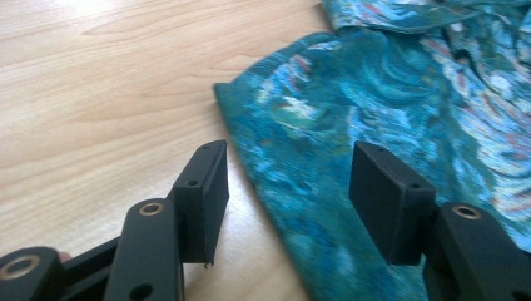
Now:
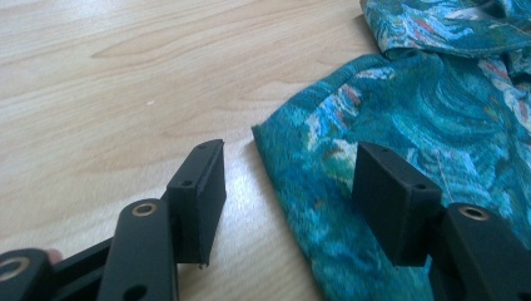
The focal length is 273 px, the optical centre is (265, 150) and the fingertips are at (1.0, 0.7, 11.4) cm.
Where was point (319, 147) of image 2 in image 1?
[270, 100]
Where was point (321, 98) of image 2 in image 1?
[275, 66]
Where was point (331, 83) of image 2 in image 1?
[284, 54]
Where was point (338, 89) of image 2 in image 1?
[290, 59]
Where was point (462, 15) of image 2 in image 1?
[411, 2]
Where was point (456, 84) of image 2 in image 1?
[400, 58]
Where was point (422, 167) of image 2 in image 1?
[363, 121]
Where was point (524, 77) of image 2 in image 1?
[462, 53]
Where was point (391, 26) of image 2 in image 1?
[341, 9]
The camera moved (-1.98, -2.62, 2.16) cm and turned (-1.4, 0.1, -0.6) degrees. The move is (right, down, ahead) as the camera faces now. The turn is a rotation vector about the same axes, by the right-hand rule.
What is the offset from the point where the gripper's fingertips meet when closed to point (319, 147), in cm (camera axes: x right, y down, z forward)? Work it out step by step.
Same point in image 1: (270, 100)
Lens distortion: small
Corrected for the turn = (270, 100) rotated by (1.4, -0.1, 0.6) degrees = (270, 93)
Shift in y = 93 − 147 = -54 px
Pixels from centre = 93 − 150 = -57 px
Depth = (focal length × move down − pixels from centre × move ahead) ÷ shift = (273 × (-2.62) − (-57) × 2.16) ÷ (-54) = (-715.26 − (-123.12)) ÷ (-54) = -592.14 ÷ (-54) = 11.0 cm
Right of the camera = (x − centre x) × depth ÷ focal length = (319 − 265) × 11.0 ÷ 273 = 2.2 cm
Down from the camera = (y − centre y) × depth ÷ focal length = (147 − 150) × 11.0 ÷ 273 = -0.1 cm
From the fingertips = (right, down, depth) − fingertips = (2.2, -0.1, 11.0) − (1.0, 0.7, 11.4) = (1.2, -0.8, -0.4) cm
Between the fingers? yes
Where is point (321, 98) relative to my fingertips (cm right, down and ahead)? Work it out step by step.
Same point in image 1: (275, 66)
Lens distortion: small
Corrected for the turn = (275, 66) rotated by (1.4, -0.1, 0.6) degrees = (276, 59)
Shift in x = 276 − 321 = -45 px
Pixels from centre = 276 − 265 = 11 px
Depth = (focal length × move right − pixels from centre × move ahead) ÷ shift = (273 × (-1.98) − 11 × 2.16) ÷ (-45) = (-540.54 − 23.76) ÷ (-45) = -564.3 ÷ (-45) = 12.5 cm
Right of the camera = (x − centre x) × depth ÷ focal length = (321 − 265) × 12.5 ÷ 273 = 2.6 cm
Down from the camera = (y − centre y) × depth ÷ focal length = (98 − 150) × 12.5 ÷ 273 = -2.4 cm
From the fingertips = (right, down, depth) − fingertips = (2.6, -2.4, 12.5) − (1.0, 0.7, 11.4) = (1.6, -3.1, 1.1) cm
Between the fingers? no
